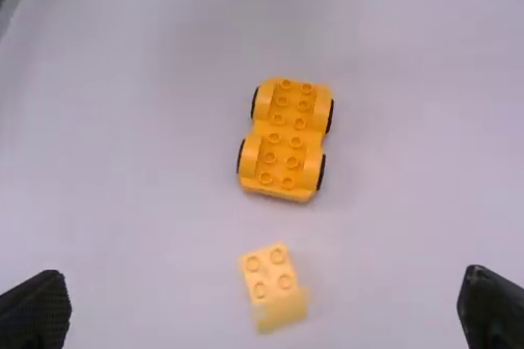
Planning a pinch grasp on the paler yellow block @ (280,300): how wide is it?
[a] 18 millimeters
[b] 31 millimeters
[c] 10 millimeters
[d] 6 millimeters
b

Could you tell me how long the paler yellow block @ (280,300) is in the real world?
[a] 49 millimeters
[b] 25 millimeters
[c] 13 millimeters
a

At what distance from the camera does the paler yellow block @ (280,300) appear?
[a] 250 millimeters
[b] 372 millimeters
a

